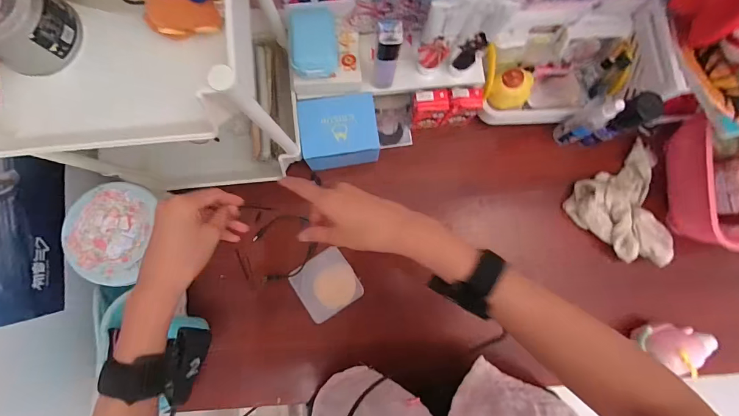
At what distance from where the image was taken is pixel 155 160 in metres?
0.578

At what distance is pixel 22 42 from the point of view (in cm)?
33.2

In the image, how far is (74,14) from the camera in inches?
14.53

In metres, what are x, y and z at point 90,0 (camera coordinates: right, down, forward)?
(-0.296, -0.219, 0.375)

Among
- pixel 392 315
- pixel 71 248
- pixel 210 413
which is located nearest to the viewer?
pixel 71 248

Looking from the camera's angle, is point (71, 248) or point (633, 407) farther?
point (71, 248)

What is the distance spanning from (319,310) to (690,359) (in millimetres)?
556

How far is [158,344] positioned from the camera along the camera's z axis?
1.047 feet

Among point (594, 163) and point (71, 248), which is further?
point (594, 163)

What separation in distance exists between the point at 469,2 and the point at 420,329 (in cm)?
46.8

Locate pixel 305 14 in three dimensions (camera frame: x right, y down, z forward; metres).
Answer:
(-0.087, -0.262, 0.481)

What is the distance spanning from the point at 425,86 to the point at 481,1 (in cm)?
17.2

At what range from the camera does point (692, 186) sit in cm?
59.6

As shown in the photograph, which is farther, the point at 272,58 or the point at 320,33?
the point at 272,58

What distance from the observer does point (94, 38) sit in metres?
0.387

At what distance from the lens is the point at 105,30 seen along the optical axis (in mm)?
391

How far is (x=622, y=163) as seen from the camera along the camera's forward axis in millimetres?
626

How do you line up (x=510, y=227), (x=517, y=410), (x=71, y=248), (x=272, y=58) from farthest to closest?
(x=510, y=227), (x=272, y=58), (x=71, y=248), (x=517, y=410)

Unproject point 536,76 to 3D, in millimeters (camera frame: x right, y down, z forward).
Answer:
(281, -220, 594)

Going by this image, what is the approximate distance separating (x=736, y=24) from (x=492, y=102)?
0.295 metres

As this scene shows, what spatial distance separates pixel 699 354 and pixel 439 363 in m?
0.378

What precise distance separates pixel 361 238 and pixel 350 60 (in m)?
0.291

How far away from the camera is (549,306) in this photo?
0.292m
